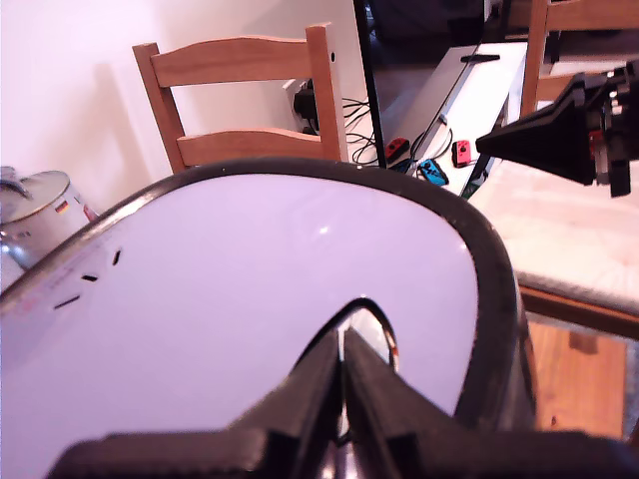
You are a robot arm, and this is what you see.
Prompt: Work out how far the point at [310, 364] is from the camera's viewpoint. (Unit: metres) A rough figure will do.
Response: About 0.11 m.

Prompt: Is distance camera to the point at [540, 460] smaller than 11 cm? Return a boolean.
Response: True

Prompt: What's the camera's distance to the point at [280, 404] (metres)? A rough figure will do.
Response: About 0.09 m.

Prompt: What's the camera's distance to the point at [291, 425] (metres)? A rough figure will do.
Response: About 0.08 m.

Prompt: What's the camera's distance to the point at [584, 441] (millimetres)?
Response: About 55 mm.

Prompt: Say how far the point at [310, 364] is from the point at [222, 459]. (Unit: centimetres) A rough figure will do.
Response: About 5 cm.

